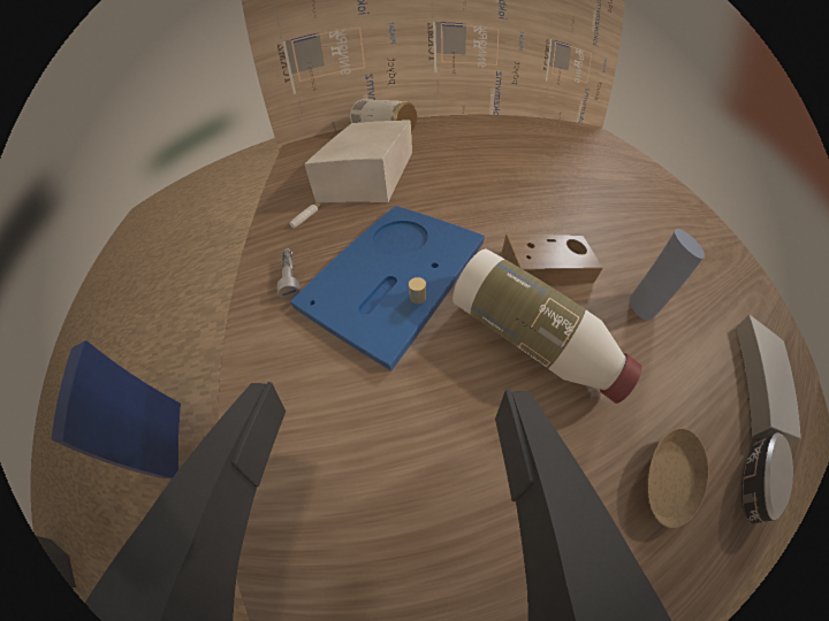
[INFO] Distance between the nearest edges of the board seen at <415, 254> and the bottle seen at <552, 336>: 1.2 cm
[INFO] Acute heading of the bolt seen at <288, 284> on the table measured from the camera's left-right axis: 70 deg
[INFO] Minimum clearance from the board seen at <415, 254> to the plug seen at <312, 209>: 8.5 cm
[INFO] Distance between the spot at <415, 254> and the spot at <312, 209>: 14.7 cm
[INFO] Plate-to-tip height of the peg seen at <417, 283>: 1.5 cm
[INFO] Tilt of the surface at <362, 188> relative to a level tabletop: 90 deg
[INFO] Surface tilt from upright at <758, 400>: 0 deg
